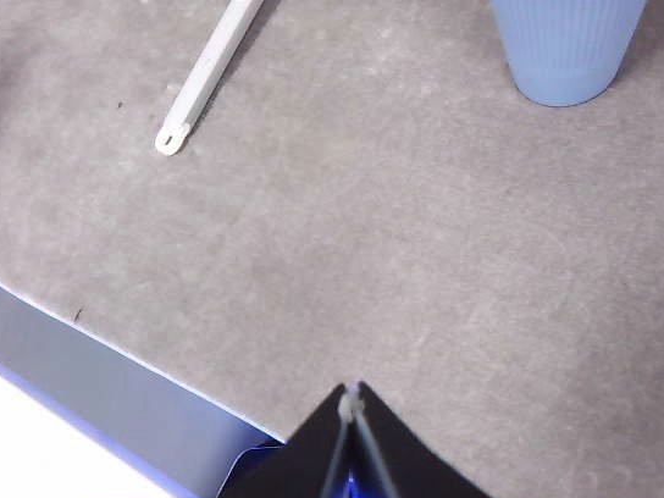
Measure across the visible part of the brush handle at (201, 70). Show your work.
Real size ≈ 1.9 cm
Opposite edges: (193, 66), (218, 80)
Apparent size = sqrt((218 - 193)^2 + (80 - 66)^2) = 29 px
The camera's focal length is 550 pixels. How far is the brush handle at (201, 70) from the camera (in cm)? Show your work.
Distance from the camera = focal length * real size / apparent size = 550 * 1.9 / 29 = 36.0 cm
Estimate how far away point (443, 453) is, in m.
0.27
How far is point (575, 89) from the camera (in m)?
0.28
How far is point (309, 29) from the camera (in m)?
0.37
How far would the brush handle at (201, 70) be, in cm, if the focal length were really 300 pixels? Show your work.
Distance from the camera = focal length * real size / apparent size = 300 * 1.9 / 29 = 19.7 cm
